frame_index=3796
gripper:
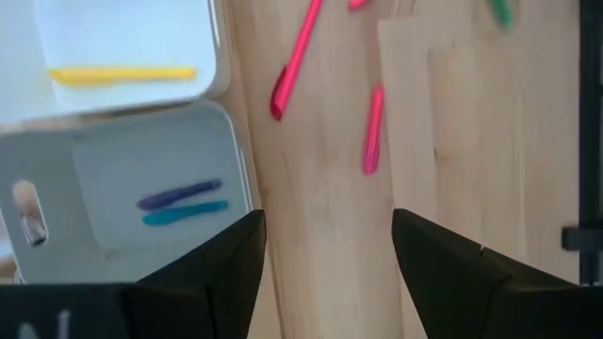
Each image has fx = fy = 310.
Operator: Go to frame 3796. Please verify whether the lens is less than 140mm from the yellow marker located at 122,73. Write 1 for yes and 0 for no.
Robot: 0
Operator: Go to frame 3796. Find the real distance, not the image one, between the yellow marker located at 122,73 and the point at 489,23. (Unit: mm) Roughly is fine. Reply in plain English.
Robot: My estimate is 360mm.
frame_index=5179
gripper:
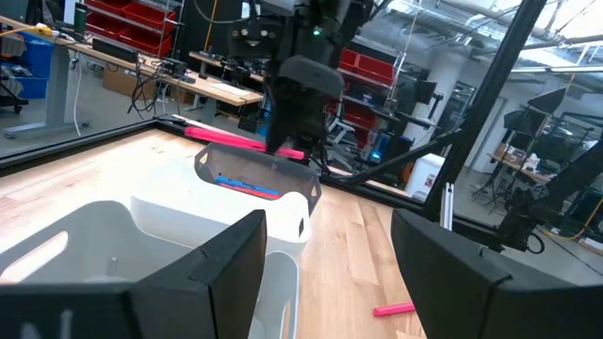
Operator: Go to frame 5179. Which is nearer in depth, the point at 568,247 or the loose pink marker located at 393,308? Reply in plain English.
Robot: The loose pink marker located at 393,308 is closer to the camera.
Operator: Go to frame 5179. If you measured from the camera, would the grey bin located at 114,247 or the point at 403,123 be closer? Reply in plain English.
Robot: The grey bin located at 114,247, I think.
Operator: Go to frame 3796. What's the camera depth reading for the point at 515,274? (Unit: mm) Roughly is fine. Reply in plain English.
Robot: 61mm from the camera.
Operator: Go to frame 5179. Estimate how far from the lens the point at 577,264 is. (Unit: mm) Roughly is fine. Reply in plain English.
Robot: About 3737mm.
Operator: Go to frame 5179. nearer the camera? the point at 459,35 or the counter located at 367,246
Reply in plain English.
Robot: The closer one is the counter located at 367,246.
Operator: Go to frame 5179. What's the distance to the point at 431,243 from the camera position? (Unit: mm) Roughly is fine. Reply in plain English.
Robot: 79mm from the camera.
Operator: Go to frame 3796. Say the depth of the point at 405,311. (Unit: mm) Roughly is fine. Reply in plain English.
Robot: It's about 340mm away.
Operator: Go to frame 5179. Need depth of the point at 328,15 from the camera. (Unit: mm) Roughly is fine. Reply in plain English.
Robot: The camera is 314mm from the point at 328,15.
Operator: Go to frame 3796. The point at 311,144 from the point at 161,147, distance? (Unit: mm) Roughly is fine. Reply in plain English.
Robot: That's roughly 152mm.
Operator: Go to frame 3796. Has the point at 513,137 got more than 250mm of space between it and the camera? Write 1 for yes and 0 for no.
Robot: 1
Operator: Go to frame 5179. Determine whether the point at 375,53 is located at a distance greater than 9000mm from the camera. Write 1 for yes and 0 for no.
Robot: 0
